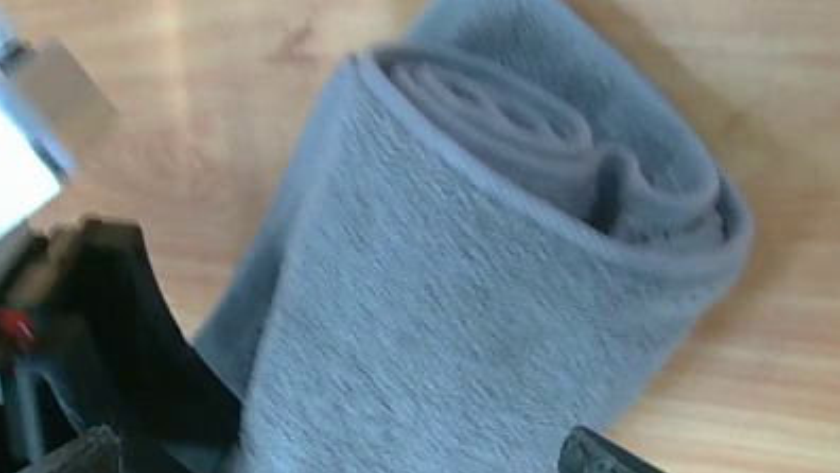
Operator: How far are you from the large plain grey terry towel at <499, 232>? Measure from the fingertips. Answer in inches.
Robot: 2.3
